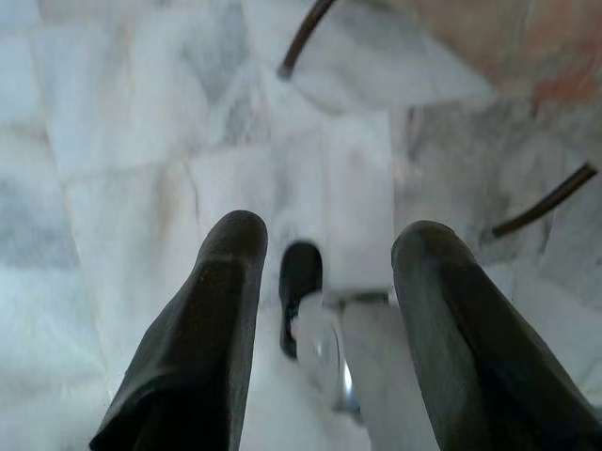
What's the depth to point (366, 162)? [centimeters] 68.0
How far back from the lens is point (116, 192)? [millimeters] 634
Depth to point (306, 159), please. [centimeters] 66.7
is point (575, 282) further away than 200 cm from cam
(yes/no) no
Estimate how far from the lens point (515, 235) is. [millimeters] 706
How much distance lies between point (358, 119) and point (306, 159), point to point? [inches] 4.8
